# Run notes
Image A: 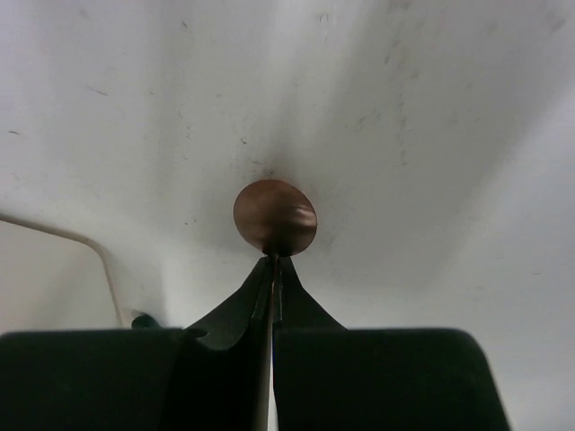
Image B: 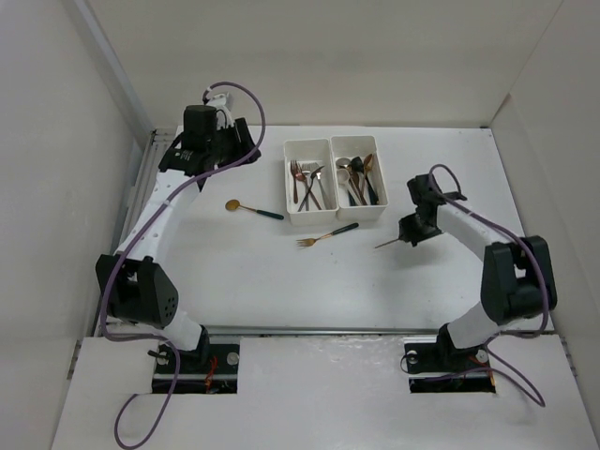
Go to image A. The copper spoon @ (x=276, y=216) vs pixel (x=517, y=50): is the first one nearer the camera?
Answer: no
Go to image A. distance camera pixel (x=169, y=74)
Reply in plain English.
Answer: Pixel (x=169, y=74) lies at roughly 109 mm from the camera.
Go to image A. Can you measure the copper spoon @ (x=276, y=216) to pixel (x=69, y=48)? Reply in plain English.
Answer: Pixel (x=69, y=48) lies at a distance from the copper spoon @ (x=276, y=216) of about 85 mm.
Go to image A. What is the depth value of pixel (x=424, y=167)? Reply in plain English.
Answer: The z-distance from the camera to pixel (x=424, y=167) is 116 mm.
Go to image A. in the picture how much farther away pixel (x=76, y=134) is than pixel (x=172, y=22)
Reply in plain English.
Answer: The depth of pixel (x=76, y=134) exceeds that of pixel (x=172, y=22) by 34 mm.
